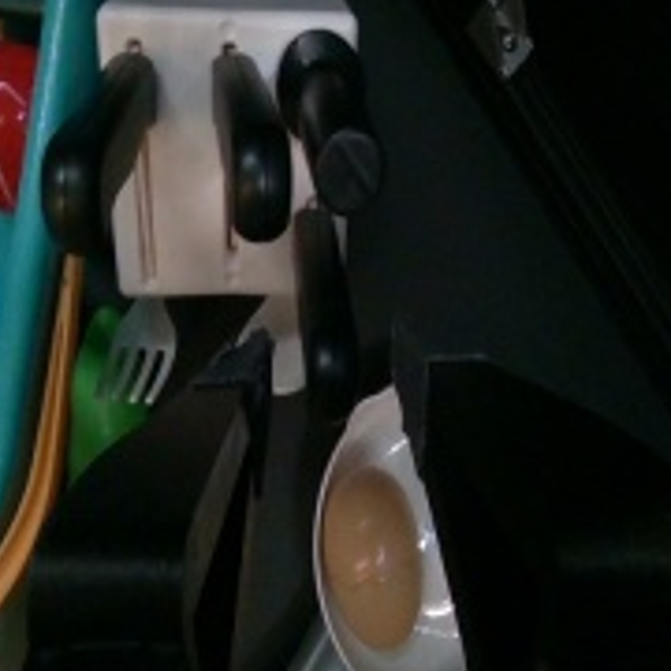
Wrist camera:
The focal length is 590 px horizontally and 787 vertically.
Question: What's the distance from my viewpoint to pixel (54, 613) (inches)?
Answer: Approx. 2.8 inches

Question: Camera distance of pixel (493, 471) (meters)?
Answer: Approx. 0.090 meters

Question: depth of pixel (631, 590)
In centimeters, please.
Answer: Approx. 7.4 centimeters

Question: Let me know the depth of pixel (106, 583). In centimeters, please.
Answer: Approx. 7.0 centimeters

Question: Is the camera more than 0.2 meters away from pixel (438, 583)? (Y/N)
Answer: Y

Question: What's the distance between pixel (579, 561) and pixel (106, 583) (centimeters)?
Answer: Approx. 5.7 centimeters

